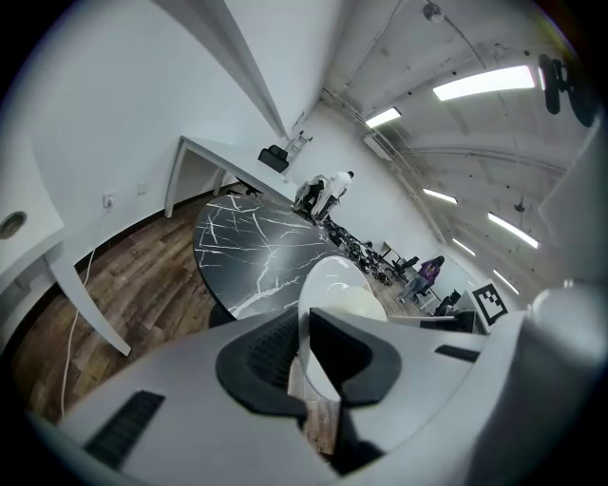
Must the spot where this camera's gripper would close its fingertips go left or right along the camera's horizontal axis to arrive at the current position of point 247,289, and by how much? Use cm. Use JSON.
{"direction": "left", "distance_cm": 12.8}

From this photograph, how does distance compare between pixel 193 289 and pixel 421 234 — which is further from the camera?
pixel 421 234

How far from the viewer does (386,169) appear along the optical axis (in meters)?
4.144

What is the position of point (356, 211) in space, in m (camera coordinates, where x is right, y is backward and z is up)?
(1.834, -4.711, 0.930)

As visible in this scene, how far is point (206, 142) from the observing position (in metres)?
0.901

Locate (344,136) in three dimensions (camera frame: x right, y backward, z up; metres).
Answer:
(1.251, -3.746, 3.122)

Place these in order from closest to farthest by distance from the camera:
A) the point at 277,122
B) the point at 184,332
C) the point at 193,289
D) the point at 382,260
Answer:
the point at 184,332, the point at 193,289, the point at 277,122, the point at 382,260

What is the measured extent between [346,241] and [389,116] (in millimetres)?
3097

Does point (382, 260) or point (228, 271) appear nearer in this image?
point (228, 271)

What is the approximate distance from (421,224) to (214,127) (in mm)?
6862

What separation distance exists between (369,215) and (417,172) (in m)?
2.234

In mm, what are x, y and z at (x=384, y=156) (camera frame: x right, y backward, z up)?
(2443, -3646, 2486)

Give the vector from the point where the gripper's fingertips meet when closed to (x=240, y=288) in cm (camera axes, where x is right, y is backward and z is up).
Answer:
(-13.9, -16.8, -5.2)

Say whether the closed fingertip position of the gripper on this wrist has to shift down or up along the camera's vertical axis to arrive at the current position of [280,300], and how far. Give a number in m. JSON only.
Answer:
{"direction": "down", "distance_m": 0.093}

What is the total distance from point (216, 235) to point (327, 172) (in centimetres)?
448.4

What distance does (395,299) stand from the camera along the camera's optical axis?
3.002m

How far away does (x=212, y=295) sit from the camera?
0.772ft

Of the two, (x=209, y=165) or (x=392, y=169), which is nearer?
(x=209, y=165)

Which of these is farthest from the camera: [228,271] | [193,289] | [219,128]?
[219,128]

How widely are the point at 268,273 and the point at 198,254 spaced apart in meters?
0.175

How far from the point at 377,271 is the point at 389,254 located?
7.389 ft

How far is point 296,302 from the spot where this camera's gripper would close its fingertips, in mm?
257

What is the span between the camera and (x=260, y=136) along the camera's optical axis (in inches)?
82.29

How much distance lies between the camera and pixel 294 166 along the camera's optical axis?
13.478 ft

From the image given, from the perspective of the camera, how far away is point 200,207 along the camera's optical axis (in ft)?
4.680

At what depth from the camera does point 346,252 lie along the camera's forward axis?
3346 millimetres

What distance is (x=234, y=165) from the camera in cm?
86.2
